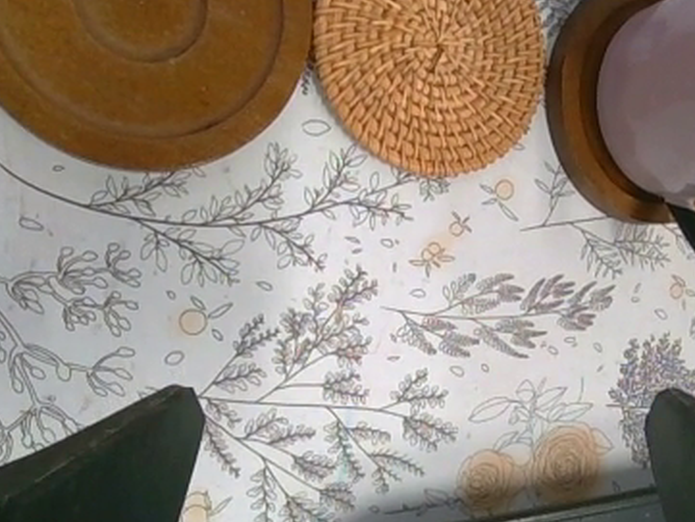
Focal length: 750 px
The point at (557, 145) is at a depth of 0.31 m.
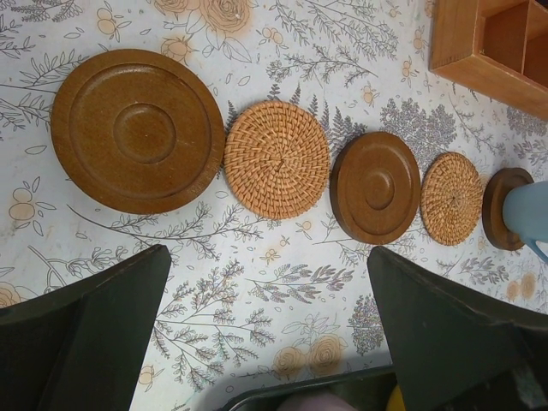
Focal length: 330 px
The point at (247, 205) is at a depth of 0.26 m.
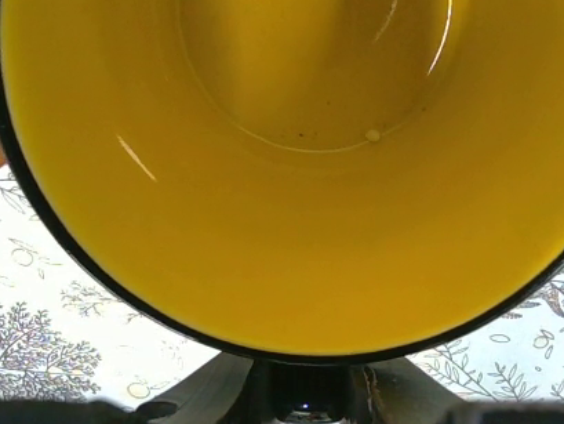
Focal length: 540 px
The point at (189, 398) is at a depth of 0.08 m.
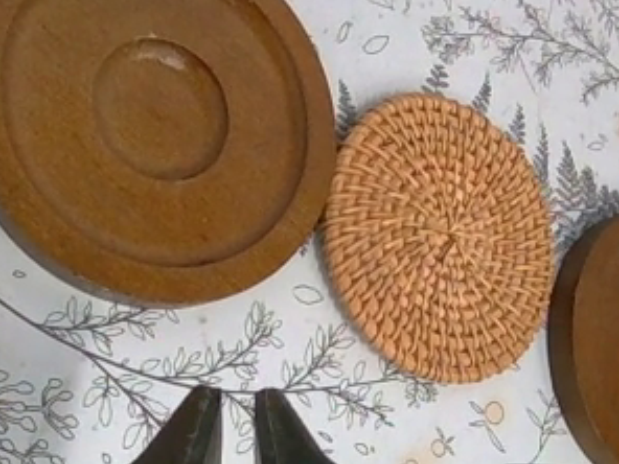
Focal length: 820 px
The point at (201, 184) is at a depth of 0.23 m.
